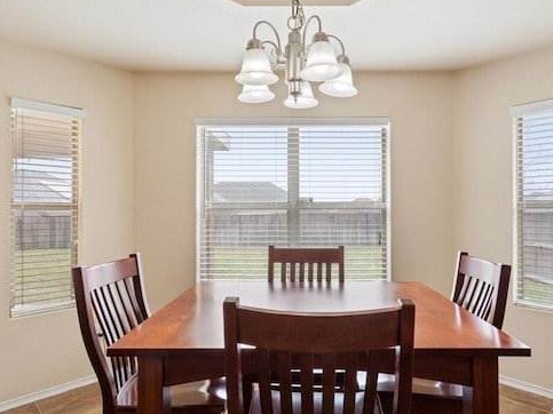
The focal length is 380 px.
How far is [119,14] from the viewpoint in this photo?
2206 mm

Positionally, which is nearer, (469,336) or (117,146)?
(469,336)

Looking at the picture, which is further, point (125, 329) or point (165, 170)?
point (165, 170)

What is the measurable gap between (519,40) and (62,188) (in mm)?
3235

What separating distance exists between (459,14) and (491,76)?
877 mm

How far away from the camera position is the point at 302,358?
880mm

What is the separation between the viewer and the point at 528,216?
262cm

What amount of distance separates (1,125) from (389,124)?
2.68 metres

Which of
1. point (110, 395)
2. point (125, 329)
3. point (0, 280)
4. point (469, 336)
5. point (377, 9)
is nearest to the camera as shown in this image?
point (469, 336)

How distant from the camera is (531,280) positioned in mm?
2592

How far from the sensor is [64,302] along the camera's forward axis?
278cm

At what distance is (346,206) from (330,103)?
0.82 m

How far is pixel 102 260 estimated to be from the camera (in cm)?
293

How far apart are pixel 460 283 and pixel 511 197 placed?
118 cm

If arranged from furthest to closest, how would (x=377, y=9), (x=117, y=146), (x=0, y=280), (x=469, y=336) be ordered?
(x=117, y=146) > (x=0, y=280) > (x=377, y=9) > (x=469, y=336)

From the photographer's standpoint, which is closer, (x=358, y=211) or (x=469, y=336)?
(x=469, y=336)

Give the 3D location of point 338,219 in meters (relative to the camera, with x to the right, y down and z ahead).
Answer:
(0.50, 0.10, 3.05)

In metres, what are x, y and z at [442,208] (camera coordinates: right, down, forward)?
(1.32, 0.01, 2.96)

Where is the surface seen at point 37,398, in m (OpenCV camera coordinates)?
(-1.57, 1.26, 2.59)

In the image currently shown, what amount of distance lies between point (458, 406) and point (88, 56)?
10.0ft

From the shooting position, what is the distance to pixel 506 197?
2.69m

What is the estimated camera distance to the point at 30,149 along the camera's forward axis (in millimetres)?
2673

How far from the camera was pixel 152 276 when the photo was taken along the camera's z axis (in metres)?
3.07
